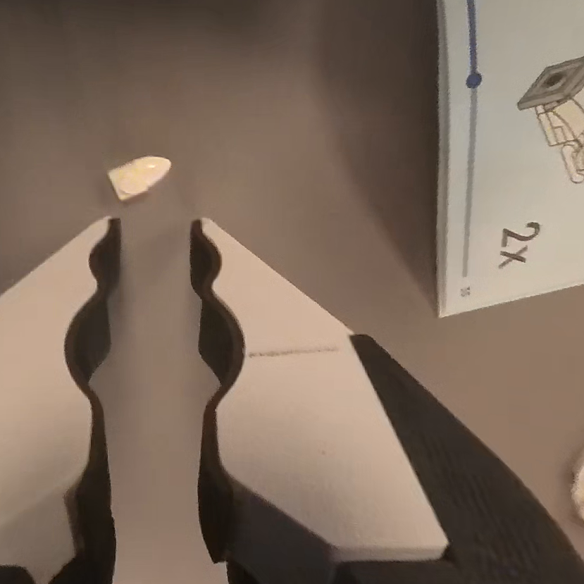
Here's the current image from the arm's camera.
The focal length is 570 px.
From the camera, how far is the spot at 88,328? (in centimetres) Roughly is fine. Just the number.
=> 10
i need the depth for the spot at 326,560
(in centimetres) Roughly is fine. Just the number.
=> 7
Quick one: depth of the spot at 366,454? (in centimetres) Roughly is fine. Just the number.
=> 8
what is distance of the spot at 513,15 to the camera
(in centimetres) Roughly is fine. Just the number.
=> 13
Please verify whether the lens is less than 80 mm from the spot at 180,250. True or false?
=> false
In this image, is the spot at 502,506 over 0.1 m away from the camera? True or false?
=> false
